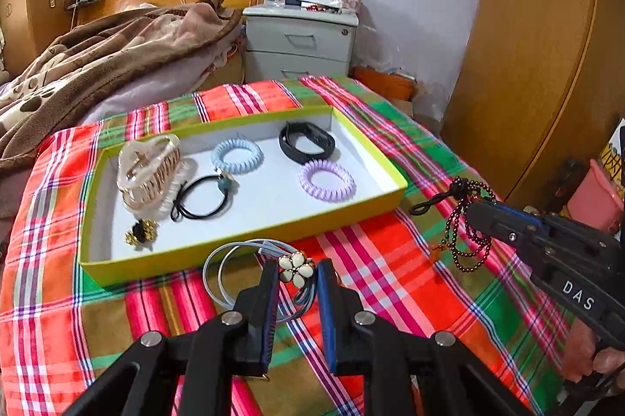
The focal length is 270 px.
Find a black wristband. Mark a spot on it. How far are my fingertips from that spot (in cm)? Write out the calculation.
Where the fingertips would meet: at (296, 267), depth: about 13.1 cm
Black wristband: at (316, 134), depth: about 29.6 cm
Forward = object depth - fingertip depth = 29.6 - 13.1 = 16.5 cm
Right of the fingertips: about 2.2 cm
Down from the fingertips: about -10.7 cm
Total distance = sqrt(forward^2 + right^2 + down^2) = sqrt(16.5^2 + 2.2^2 + (-10.7)^2) = 19.8 cm
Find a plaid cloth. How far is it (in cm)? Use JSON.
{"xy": [491, 297], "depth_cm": 18.0}
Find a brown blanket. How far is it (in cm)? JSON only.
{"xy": [93, 60], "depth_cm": 66.6}
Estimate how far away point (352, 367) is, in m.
0.07
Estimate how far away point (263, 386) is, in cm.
13.4
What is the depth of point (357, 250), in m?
0.21
